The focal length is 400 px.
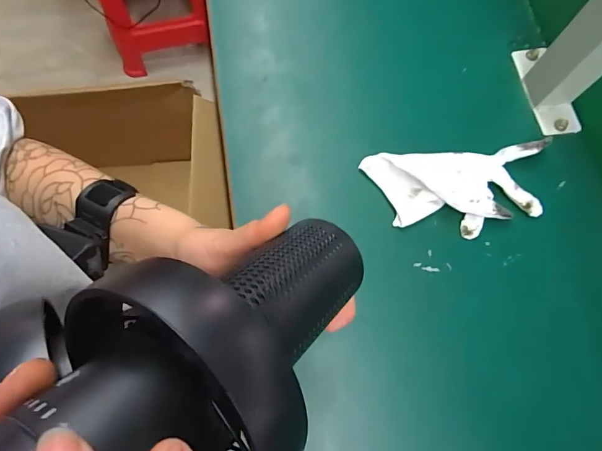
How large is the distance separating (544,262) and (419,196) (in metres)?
0.144

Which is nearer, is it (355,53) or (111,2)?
(355,53)

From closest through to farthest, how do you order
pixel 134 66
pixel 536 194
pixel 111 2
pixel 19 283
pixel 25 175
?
pixel 19 283 < pixel 25 175 < pixel 536 194 < pixel 111 2 < pixel 134 66

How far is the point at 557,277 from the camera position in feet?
1.288

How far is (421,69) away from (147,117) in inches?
28.01

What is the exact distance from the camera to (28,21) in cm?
134.2

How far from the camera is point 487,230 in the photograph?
1.186 feet

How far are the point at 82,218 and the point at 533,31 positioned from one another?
48.2 cm

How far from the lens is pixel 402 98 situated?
42.6cm

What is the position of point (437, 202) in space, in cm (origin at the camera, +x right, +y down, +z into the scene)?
(12.3, -2.1, 36.2)

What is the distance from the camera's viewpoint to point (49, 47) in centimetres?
131.3

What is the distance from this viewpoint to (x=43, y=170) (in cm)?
31.9

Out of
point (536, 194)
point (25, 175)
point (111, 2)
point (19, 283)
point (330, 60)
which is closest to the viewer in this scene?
point (19, 283)

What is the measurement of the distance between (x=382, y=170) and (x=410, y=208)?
0.044m

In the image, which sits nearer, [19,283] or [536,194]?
[19,283]

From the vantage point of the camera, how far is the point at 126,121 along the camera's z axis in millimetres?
933

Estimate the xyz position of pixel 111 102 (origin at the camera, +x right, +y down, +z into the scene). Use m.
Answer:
(-0.441, -0.286, 0.913)

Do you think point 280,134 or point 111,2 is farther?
point 111,2

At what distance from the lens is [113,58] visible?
4.214 ft

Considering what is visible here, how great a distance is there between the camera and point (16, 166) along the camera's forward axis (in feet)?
1.041

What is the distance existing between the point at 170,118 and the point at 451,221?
772 mm

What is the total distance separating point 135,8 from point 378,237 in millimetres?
1468

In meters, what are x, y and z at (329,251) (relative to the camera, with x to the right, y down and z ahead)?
(0.015, 0.013, 0.205)
